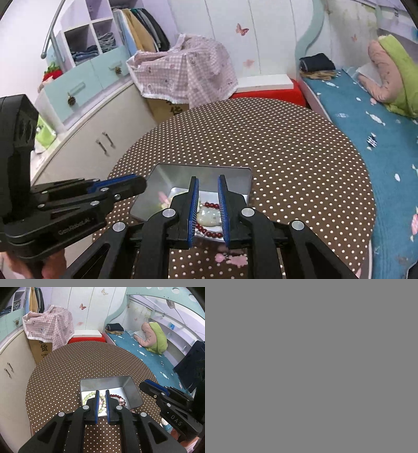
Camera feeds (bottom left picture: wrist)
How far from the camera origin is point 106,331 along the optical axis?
1.439m

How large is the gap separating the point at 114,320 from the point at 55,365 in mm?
1643

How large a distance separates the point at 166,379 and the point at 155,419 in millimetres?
926

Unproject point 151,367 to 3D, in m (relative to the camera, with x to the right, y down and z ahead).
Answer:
(0.657, -0.064, 0.920)

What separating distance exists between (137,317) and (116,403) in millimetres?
2080

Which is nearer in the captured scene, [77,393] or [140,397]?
[140,397]

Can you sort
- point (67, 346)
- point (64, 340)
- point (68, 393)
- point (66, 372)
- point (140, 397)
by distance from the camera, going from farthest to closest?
1. point (64, 340)
2. point (67, 346)
3. point (66, 372)
4. point (68, 393)
5. point (140, 397)

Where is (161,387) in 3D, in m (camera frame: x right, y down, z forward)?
(0.108, 0.028, 0.115)

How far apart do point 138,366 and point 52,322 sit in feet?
2.877

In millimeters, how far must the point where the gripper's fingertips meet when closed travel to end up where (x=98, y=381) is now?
78

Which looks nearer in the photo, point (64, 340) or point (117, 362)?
point (117, 362)

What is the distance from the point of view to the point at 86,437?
0.147 metres

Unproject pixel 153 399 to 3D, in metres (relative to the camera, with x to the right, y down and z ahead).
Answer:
(0.202, 0.109, 0.259)

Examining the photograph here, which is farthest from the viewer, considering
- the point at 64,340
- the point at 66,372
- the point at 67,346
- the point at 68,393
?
the point at 64,340

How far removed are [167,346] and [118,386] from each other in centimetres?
181.3

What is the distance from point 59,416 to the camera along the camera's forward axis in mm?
62

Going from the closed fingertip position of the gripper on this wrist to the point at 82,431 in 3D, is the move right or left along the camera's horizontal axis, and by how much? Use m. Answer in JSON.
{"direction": "left", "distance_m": 0.016}

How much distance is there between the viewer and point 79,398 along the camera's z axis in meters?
0.220

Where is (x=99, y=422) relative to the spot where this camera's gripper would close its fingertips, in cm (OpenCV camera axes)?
(-0.8, 10.1, 5.2)

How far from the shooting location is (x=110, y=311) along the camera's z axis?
1247 mm

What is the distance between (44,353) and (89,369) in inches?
37.08

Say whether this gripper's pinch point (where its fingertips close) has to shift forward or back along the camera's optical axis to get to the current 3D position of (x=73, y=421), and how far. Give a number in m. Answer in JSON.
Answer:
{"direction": "back", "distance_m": 0.072}

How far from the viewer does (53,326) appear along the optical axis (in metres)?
0.600

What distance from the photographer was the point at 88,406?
0.081 meters

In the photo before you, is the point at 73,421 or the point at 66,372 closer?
the point at 73,421

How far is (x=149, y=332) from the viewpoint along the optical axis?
1.161 m
